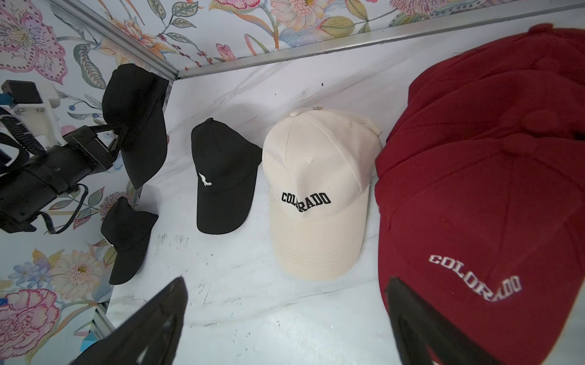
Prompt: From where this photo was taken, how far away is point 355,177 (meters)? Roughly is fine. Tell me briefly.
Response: From where the picture was taken, point 355,177 is about 0.26 m away.

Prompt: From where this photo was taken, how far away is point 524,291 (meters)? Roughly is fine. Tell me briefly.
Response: From where the picture was taken, point 524,291 is about 0.18 m away.

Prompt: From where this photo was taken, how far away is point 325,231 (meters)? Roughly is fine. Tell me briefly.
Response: From where the picture was taken, point 325,231 is about 0.29 m away.

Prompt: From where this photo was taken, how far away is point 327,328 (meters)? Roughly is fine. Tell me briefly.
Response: From where the picture was taken, point 327,328 is about 0.30 m away.

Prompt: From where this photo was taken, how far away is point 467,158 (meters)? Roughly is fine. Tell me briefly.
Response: From where the picture was taken, point 467,158 is about 0.16 m away.

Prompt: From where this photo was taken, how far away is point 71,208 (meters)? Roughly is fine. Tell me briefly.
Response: From where the picture was taken, point 71,208 is about 0.56 m away.

